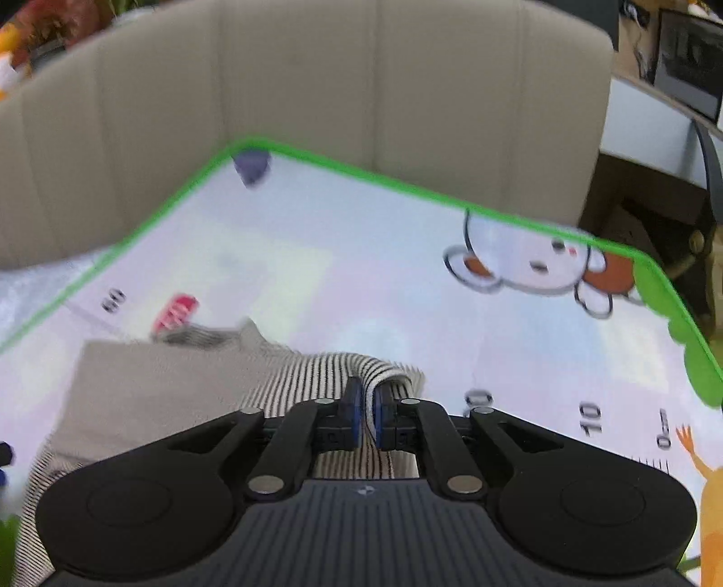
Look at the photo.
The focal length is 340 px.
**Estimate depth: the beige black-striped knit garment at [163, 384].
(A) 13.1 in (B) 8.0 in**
(B)

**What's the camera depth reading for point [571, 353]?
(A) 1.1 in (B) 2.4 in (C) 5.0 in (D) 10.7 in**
(D)

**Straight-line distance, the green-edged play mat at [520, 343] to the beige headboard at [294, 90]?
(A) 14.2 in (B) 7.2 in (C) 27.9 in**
(A)

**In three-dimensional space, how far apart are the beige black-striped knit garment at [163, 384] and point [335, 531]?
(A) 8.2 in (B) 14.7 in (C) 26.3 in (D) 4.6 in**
(A)

